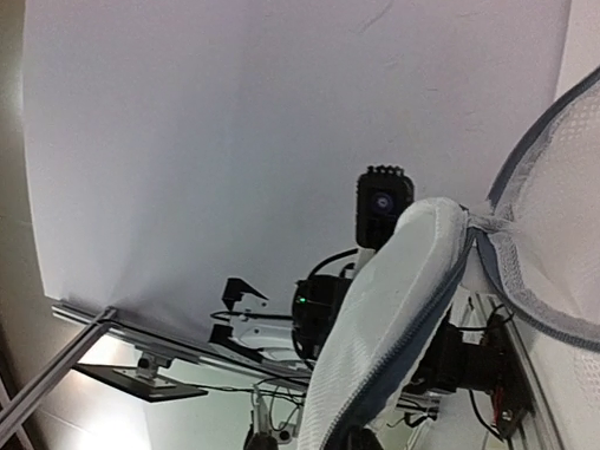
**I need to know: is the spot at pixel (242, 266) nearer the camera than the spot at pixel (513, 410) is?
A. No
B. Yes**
A

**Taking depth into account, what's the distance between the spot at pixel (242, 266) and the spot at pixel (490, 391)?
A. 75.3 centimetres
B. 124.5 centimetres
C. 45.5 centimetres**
C

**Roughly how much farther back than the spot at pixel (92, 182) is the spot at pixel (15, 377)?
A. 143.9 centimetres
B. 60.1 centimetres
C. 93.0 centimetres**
C

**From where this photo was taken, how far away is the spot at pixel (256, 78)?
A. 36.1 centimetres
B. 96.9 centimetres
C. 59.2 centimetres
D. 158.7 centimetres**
C

